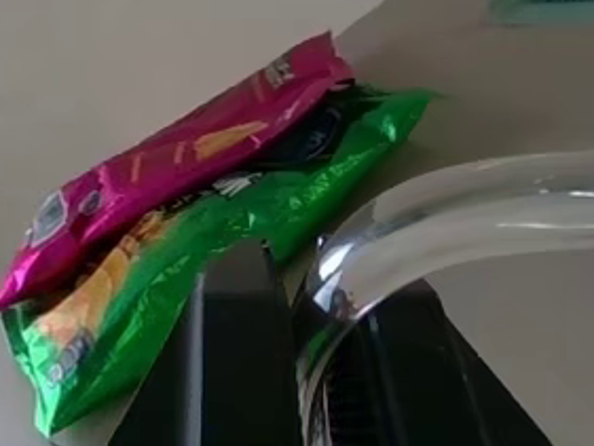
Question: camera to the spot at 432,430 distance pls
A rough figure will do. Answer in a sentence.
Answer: From the viewpoint of this photo, the spot at 432,430 is 7 cm away.

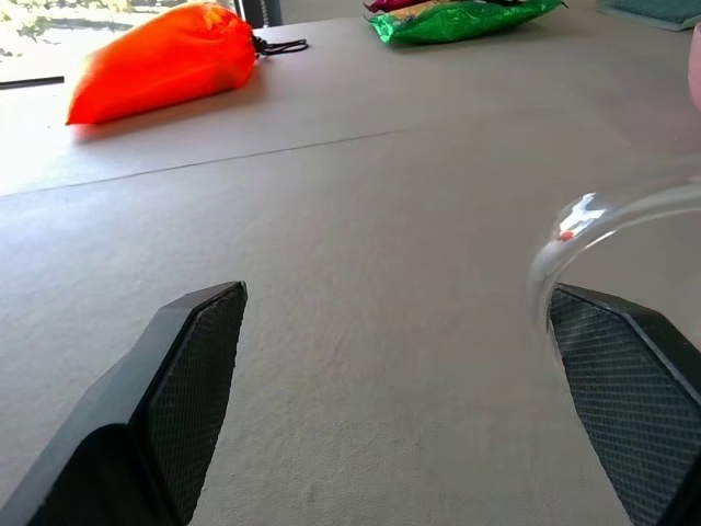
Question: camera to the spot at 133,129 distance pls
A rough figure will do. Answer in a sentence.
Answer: From the viewpoint of this photo, the spot at 133,129 is 34 cm away.

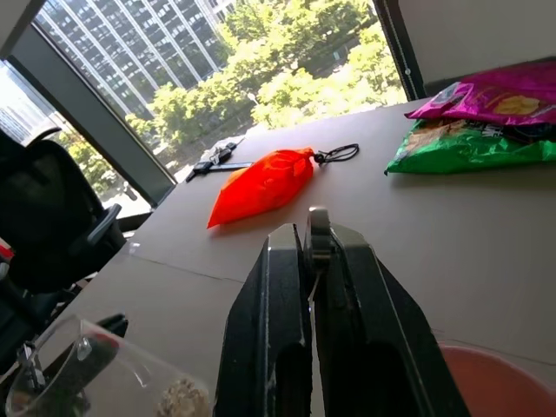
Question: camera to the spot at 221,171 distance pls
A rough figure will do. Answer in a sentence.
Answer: From the viewpoint of this photo, the spot at 221,171 is 81 cm away.

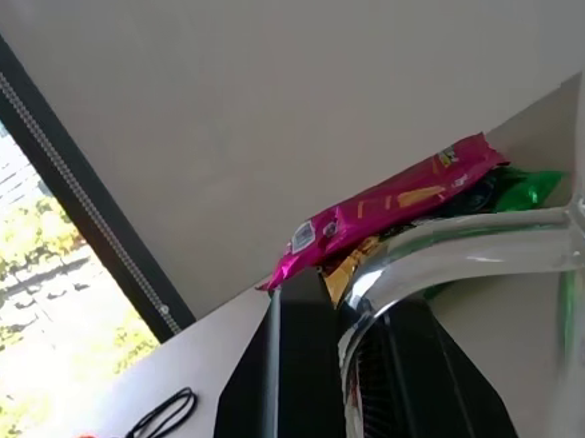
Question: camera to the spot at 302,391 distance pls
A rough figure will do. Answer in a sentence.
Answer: From the viewpoint of this photo, the spot at 302,391 is 6 cm away.

